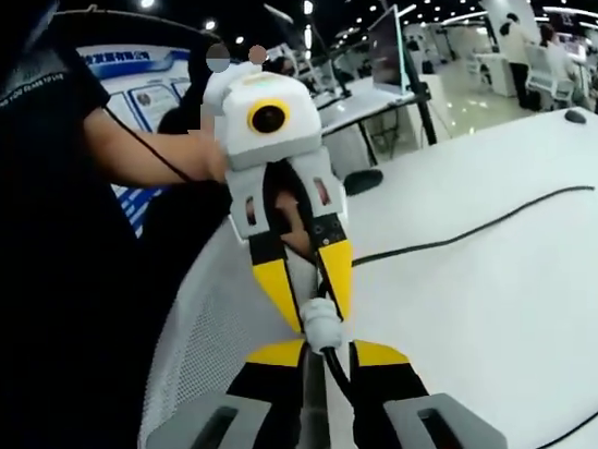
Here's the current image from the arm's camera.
Q1. What is the distance between the gland at [321, 323] and the surface at [491, 90], measured point to point? (in inches) Say it as you would aloud.
A1. One hundred eighty-two inches

Q2. What's the distance to the gland at [321, 323] from the camera position? (in inches) Say it as you would aloud.
A2. Five inches

Q3. Estimate the camera's range to the surface at [491, 90]. (in inches) Say it as you would aloud.
A3. Ninety-five inches

Q4. Seen from the camera, which is farther off, the surface at [486, 109] or the surface at [356, 137]?
A4. The surface at [486, 109]

Q5. Please identify which of the surface at [268, 249] and the surface at [210, 364] is nearest the camera.
A5. The surface at [268, 249]

Q6. Looking at this photo, what's the depth of the surface at [416, 202]? (in inches) Say it as you would aloud.
A6. Fifteen inches

Q7. Give an estimate of the distance between the surface at [416, 202] and the surface at [486, 109]. (in inches) Say it as you would aloud.
A7. One hundred thirty-four inches

